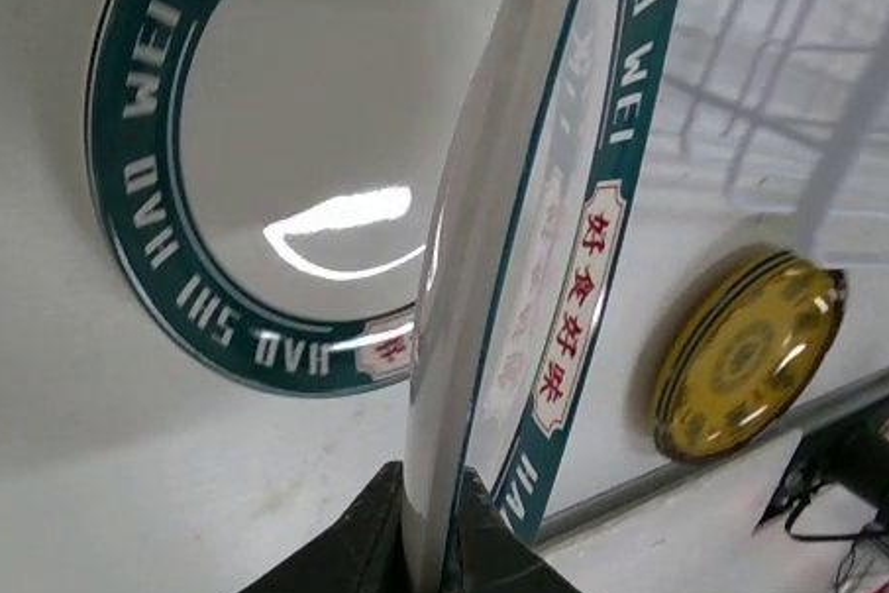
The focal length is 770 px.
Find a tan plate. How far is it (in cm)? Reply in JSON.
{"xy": [750, 346], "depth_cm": 47.8}
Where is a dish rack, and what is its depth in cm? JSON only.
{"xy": [854, 52], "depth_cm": 39.8}
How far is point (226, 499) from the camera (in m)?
0.306
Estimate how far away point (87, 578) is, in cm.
28.5
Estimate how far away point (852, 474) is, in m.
0.717
